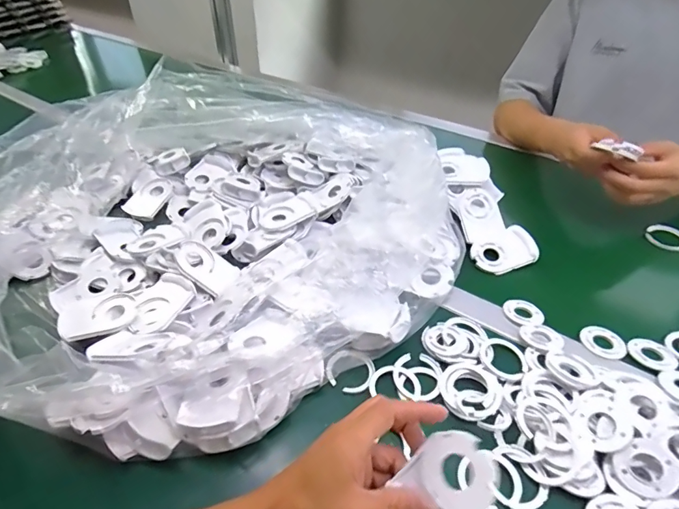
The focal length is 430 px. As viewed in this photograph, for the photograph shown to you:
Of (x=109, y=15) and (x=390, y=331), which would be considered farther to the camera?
(x=109, y=15)

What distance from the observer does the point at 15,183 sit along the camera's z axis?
0.640m

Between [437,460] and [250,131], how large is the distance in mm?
582

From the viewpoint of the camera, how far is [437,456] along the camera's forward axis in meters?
0.321

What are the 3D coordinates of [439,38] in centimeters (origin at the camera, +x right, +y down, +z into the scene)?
(41.1, -89.9, 180.0)

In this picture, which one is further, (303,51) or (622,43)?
(303,51)

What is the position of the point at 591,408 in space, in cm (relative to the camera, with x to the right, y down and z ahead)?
(23.0, 14.2, 40.8)

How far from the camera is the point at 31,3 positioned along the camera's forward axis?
1.806 metres

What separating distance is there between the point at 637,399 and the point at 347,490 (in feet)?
0.967

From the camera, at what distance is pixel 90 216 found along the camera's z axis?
2.048ft

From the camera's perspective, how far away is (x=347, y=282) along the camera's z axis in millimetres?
490

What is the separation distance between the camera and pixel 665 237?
0.637m

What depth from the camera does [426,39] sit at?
1794 millimetres

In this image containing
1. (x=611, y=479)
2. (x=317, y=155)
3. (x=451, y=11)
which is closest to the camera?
(x=611, y=479)

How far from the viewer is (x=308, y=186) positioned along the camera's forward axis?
0.683 metres

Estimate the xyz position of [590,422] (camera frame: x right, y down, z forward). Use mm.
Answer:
(226, 152, 402)

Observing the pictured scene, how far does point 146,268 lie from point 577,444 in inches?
20.38

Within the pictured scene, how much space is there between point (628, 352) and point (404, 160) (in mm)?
349

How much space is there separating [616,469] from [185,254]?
497 mm

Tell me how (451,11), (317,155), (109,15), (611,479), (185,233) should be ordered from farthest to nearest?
(109,15), (451,11), (317,155), (185,233), (611,479)

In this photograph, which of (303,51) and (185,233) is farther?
(303,51)

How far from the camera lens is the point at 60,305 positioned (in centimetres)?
50.4

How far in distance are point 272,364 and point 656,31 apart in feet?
2.593
